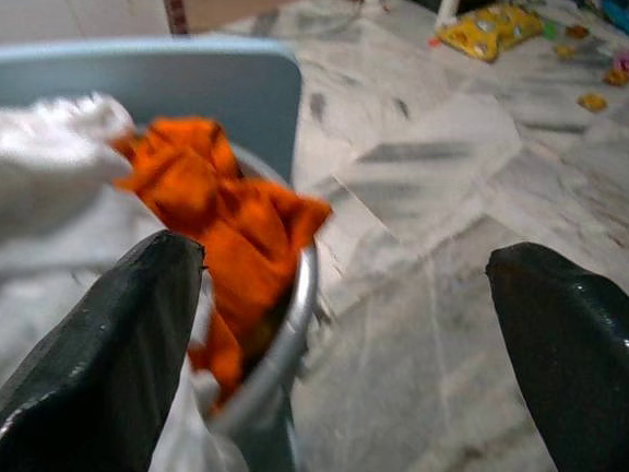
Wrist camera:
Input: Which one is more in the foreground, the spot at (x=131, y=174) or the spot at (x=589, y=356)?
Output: spot at (x=589, y=356)
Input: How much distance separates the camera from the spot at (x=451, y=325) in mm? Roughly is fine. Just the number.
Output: 913
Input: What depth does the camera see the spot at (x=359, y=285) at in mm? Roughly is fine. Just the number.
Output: 972
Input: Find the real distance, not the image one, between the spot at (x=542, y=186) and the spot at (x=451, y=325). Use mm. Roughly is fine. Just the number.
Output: 509
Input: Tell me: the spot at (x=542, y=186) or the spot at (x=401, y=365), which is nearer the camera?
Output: spot at (x=401, y=365)
